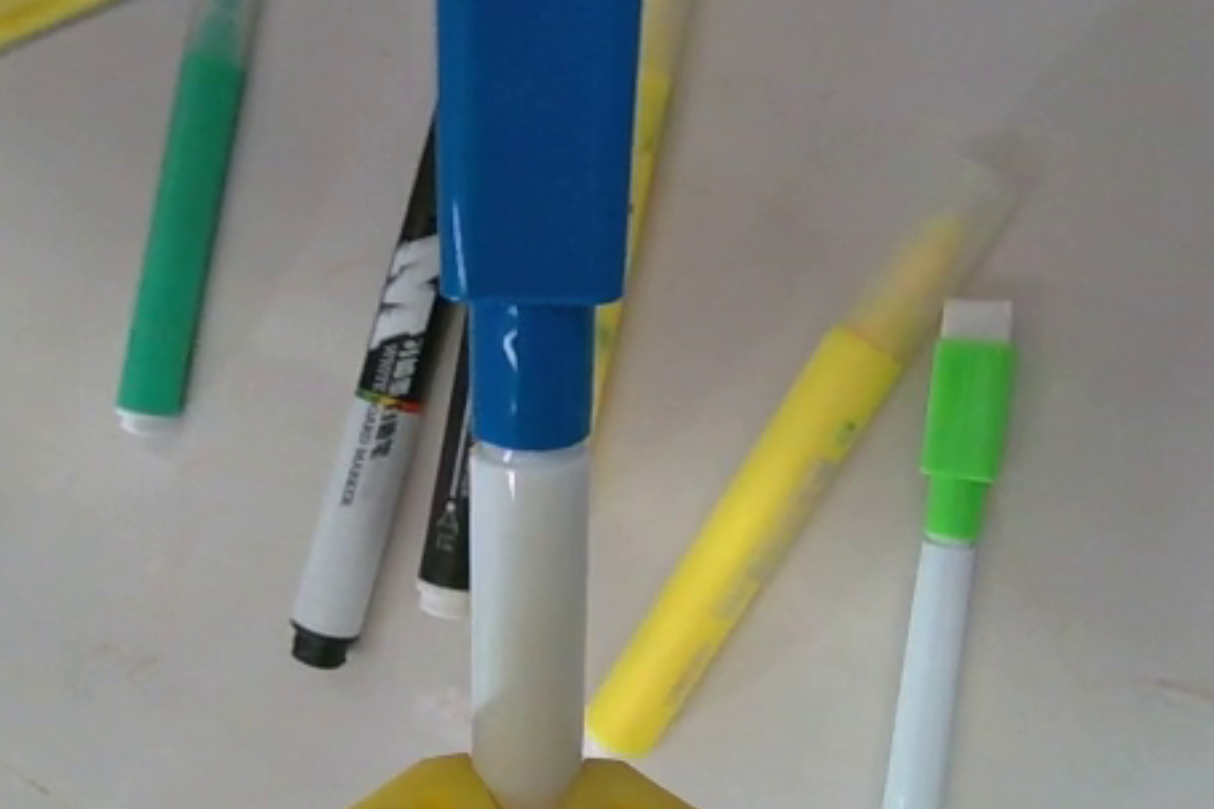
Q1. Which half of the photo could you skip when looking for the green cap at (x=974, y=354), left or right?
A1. left

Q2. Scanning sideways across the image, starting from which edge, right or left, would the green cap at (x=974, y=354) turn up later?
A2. left

